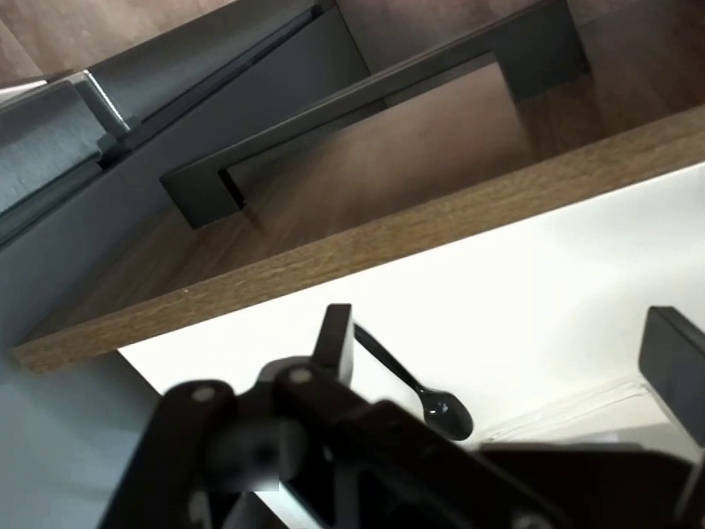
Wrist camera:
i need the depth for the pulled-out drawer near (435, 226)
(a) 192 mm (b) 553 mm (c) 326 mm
a
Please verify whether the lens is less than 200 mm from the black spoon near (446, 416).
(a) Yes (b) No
b
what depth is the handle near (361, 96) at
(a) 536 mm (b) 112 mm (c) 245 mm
c
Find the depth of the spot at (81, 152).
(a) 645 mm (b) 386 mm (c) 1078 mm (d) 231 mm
b
